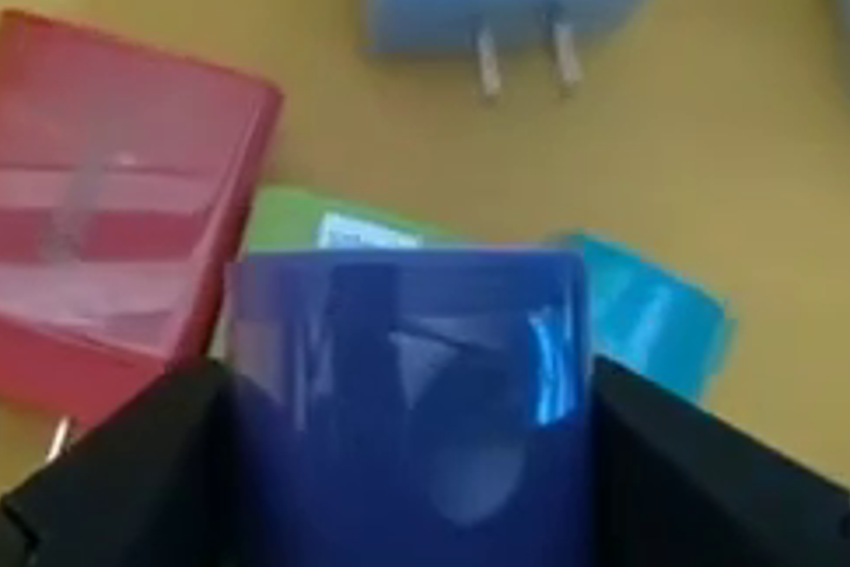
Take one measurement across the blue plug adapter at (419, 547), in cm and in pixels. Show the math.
Real span ≈ 2.8 cm
Edges: (236, 547), (592, 547)
Span in pixels = 592 - 236 = 356 px
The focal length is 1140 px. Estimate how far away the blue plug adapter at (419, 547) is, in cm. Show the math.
Distance from the camera = focal length × real span / span in pixels = 1140 × 2.8 / 356 = 9.0 cm
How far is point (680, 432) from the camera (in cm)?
8.6
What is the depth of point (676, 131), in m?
0.20
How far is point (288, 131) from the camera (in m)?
0.19
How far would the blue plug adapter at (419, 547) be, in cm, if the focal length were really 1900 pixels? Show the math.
Distance from the camera = focal length × real span / span in pixels = 1900 × 2.8 / 356 = 14.9 cm
